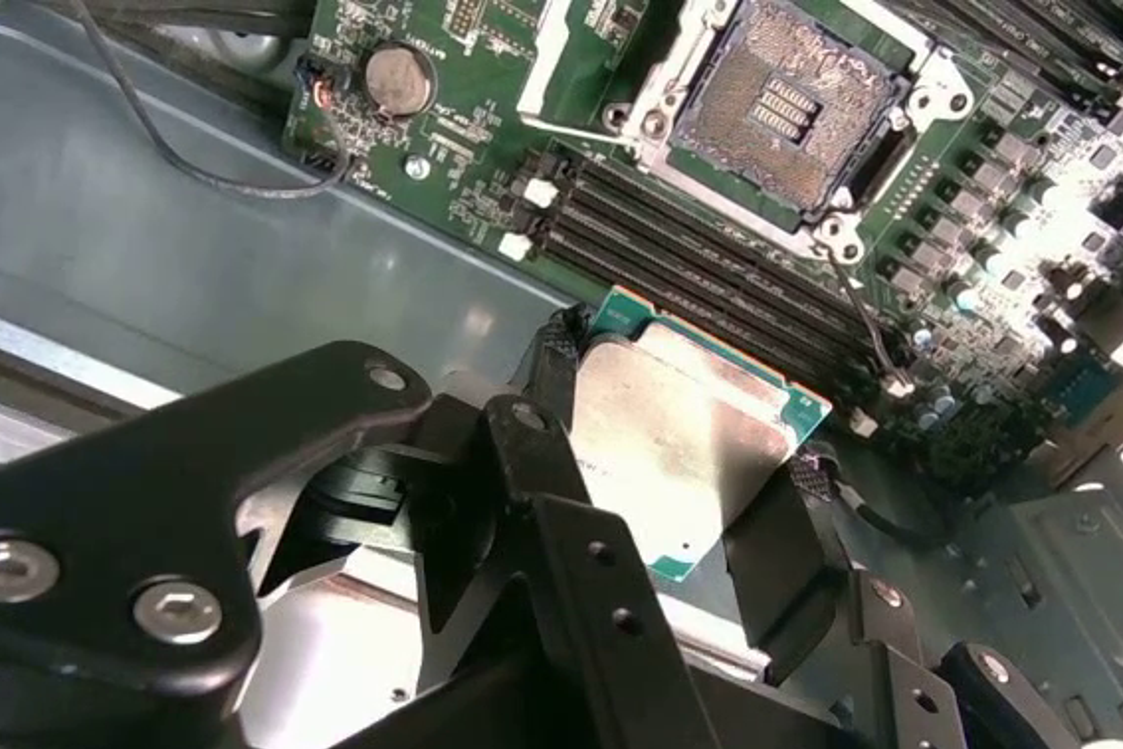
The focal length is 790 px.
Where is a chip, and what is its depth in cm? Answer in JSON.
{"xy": [789, 104], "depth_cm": 24.8}
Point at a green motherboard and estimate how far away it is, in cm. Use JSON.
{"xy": [997, 167], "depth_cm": 25.6}
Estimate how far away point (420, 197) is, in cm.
27.2
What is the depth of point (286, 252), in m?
0.226
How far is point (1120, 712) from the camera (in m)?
0.210
